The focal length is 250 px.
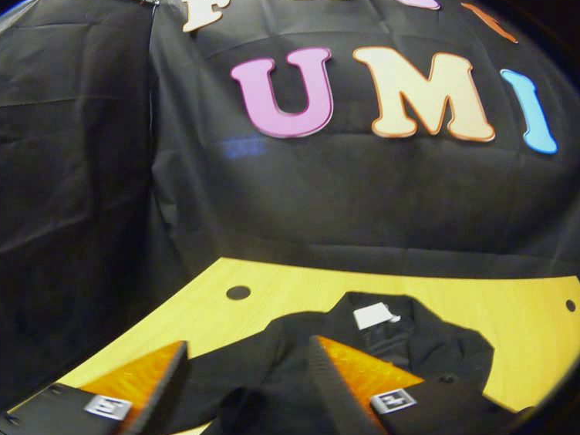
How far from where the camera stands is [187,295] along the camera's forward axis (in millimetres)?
512

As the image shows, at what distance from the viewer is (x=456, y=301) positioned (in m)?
0.406

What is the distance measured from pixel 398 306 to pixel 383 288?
0.230 feet

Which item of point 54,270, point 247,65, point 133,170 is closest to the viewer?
point 54,270

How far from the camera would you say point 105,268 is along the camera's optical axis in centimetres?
65.1

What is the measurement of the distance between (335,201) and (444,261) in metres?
0.392

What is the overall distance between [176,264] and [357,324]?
2.581 ft

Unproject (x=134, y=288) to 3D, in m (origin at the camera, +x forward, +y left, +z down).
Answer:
(0.753, 0.550, 0.275)

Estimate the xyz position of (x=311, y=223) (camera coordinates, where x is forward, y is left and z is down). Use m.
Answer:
(0.763, -0.067, 0.017)

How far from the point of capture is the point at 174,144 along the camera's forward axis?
2.631ft

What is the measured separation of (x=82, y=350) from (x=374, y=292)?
0.900 metres

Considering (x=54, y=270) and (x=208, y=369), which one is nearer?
(x=208, y=369)

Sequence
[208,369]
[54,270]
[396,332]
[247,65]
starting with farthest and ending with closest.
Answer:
1. [247,65]
2. [54,270]
3. [396,332]
4. [208,369]

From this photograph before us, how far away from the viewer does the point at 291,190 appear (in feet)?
2.469

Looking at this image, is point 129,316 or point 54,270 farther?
point 129,316

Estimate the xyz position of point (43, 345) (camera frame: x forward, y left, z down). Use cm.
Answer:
(38.0, 71.8, 40.6)

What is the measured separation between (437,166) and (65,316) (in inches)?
46.49

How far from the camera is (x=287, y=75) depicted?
0.637m

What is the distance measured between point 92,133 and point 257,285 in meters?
0.727

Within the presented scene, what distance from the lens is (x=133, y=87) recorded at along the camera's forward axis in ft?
2.208

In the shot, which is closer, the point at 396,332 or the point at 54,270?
the point at 396,332

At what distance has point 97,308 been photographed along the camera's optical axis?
1.978 ft

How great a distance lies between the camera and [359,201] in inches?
27.42
